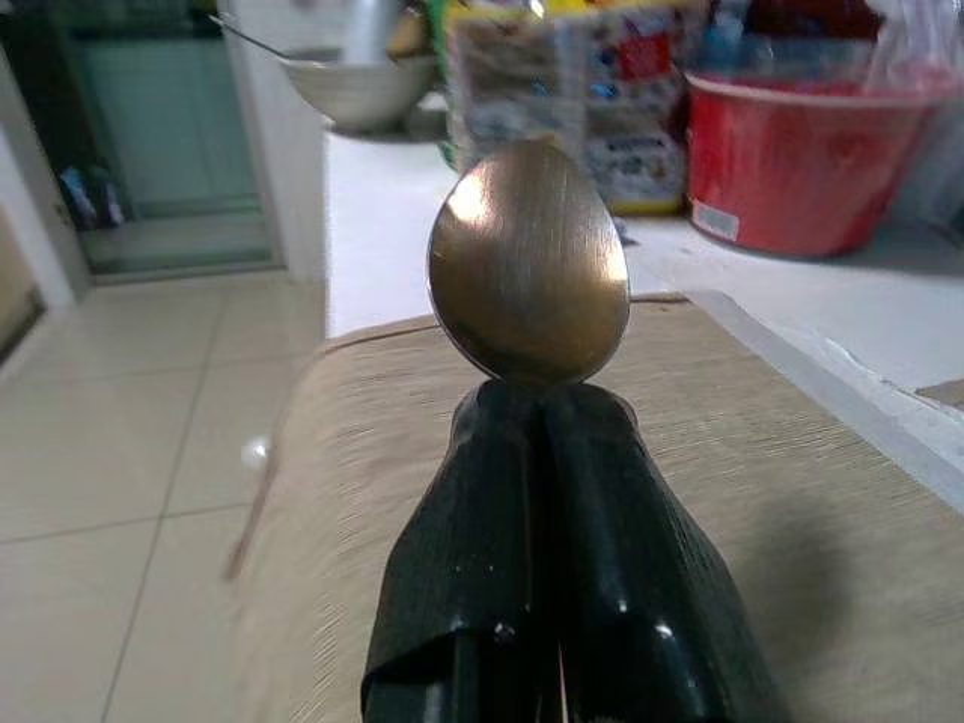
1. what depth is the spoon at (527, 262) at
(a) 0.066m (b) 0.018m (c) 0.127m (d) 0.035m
c
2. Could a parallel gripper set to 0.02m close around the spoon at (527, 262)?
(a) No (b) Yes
a
